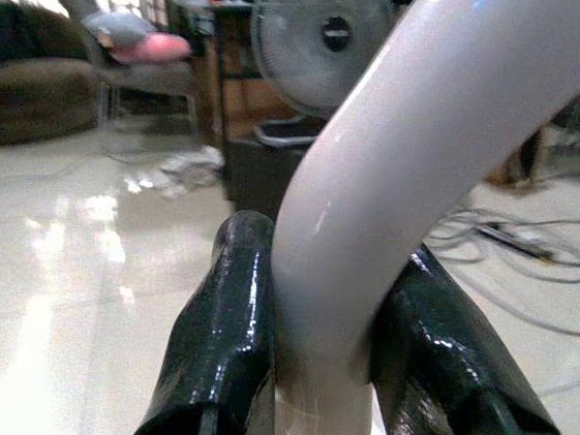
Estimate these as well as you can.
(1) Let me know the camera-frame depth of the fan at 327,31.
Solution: 42.6 in
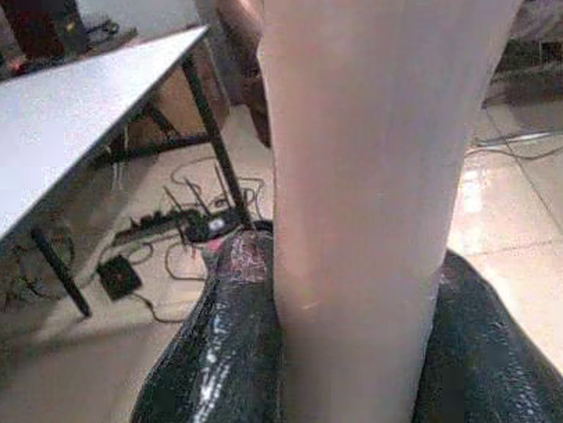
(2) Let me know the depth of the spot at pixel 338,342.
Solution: 2.7 in
